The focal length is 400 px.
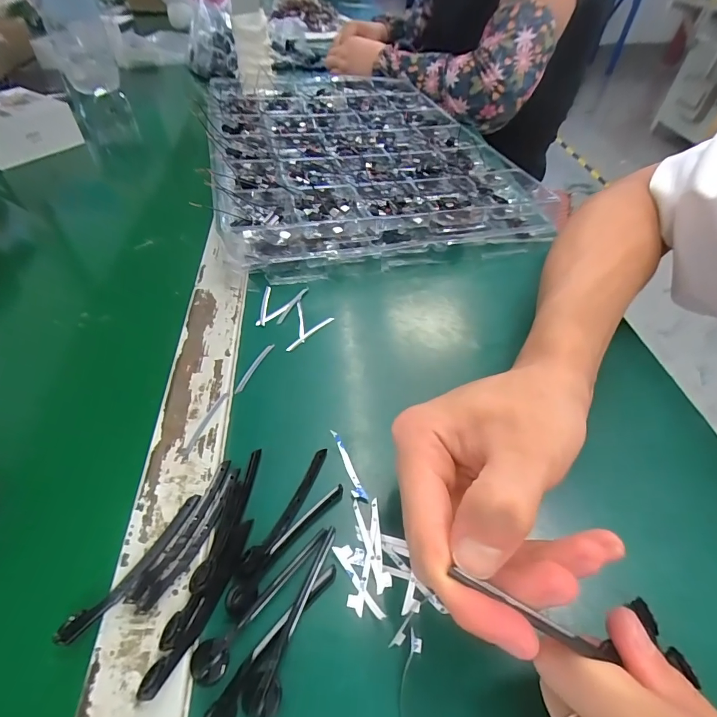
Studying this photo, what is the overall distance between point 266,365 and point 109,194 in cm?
75.1

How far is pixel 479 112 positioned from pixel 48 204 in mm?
784

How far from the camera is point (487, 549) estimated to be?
0.13 metres

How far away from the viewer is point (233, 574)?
183 mm

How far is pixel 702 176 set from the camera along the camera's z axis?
0.882 ft

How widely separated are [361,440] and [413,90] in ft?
1.93

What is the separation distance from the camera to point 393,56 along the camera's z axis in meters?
0.64

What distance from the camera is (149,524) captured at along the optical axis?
0.20 meters

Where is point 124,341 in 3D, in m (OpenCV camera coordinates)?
(-0.561, -0.041, 0.966)

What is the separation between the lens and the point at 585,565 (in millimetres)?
139

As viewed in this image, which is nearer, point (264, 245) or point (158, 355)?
point (264, 245)

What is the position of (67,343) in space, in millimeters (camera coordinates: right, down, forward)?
(-658, -33, 909)

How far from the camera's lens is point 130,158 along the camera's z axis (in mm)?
775

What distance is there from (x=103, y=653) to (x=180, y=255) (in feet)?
2.93

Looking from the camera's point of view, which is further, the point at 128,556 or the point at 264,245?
the point at 264,245

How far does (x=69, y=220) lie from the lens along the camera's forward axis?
0.79 m

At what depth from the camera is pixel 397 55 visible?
0.63 m

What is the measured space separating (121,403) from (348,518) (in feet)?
3.23

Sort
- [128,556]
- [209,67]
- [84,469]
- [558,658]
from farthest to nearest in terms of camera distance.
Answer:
[84,469]
[209,67]
[128,556]
[558,658]

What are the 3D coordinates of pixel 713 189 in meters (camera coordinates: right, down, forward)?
(0.230, -0.109, 0.260)

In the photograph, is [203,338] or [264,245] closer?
[203,338]

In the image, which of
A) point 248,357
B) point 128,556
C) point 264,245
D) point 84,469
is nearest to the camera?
point 128,556

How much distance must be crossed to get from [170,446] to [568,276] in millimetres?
260
